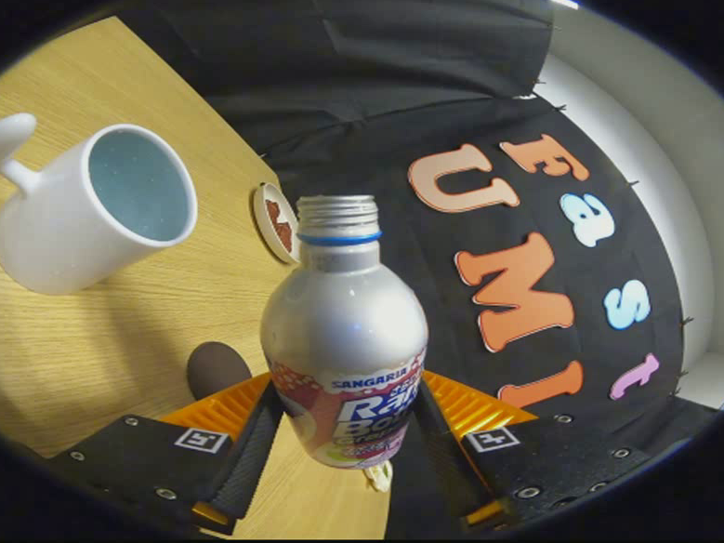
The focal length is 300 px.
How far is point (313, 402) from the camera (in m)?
0.10
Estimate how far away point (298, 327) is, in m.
0.10
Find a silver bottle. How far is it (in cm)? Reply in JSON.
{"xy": [342, 319], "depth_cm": 9.2}
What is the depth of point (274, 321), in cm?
10.1
